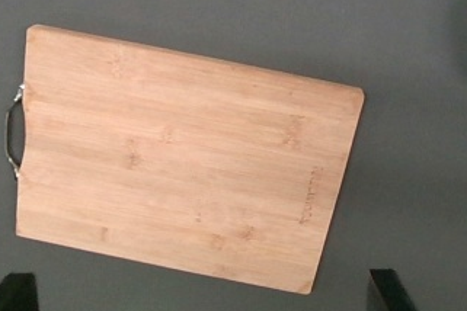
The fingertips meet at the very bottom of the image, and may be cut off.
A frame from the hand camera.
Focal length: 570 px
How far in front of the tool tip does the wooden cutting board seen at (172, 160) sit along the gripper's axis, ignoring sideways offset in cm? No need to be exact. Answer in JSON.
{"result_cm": 41}
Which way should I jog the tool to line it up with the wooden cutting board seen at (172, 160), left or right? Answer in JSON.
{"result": "left"}
